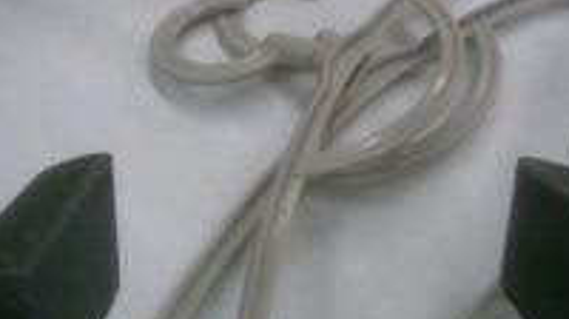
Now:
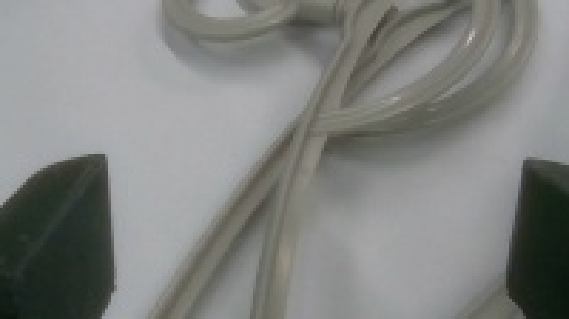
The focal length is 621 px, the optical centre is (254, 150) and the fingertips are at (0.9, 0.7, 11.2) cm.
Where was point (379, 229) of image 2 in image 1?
[354, 265]
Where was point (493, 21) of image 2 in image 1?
[460, 67]
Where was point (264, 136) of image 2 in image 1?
[245, 177]
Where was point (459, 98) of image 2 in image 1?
[429, 140]
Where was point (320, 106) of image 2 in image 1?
[298, 149]
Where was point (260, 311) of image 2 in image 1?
out of view
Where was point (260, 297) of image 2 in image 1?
out of view
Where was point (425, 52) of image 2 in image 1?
[397, 97]
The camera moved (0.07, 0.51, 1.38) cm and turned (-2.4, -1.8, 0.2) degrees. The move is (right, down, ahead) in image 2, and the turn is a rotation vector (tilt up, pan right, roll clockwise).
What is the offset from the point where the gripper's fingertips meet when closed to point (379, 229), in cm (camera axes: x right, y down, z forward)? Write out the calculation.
Same point in image 1: (354, 265)
Lens distortion: small
Without the rotation = (354, 265) rotated by (2.4, 1.8, -0.2) degrees = (374, 238)
Disparity in y = 238 - 229 = 9 px, too small to triangulate
Depth ~ 20.9 cm
Right of the camera = (x - centre x) * depth / focal length = (379 - 254) * 20.9 / 621 = 4.2 cm
Down from the camera = (y - centre y) * depth / focal length = (229 - 150) * 20.9 / 621 = 2.7 cm
From the fingertips = (right, down, depth) - fingertips = (4.2, 2.7, 20.9) - (0.9, 0.7, 11.2) = (3.3, 2.0, 9.7) cm
If I closed now, would that point be between the fingertips? no
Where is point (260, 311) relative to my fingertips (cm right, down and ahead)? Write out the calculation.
Same point in image 1: out of view, so can't triangulate
Depth ~ 18.3 cm
Right of the camera = (x - centre x) * depth / focal length = (260 - 254) * 18.3 / 621 = 0.2 cm
Down from the camera = (y - centre y) * depth / focal length = (311 - 150) * 18.3 / 621 = 4.7 cm
From the fingertips = (right, down, depth) - fingertips = (0.2, 4.7, 18.3) - (0.9, 0.7, 11.2) = (-0.7, 4.0, 7.1) cm
If I closed now, would that point be between the fingertips? no
